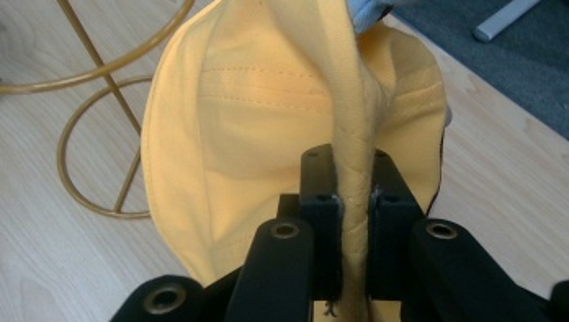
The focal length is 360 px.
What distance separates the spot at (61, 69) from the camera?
400 mm
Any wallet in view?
no
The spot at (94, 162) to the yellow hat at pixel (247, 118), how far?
262 mm
